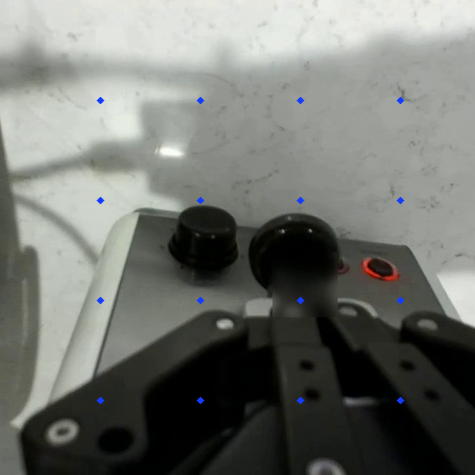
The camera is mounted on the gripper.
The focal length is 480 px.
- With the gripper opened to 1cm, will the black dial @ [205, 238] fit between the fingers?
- No
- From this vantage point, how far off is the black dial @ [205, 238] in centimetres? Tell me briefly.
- 19.0cm.
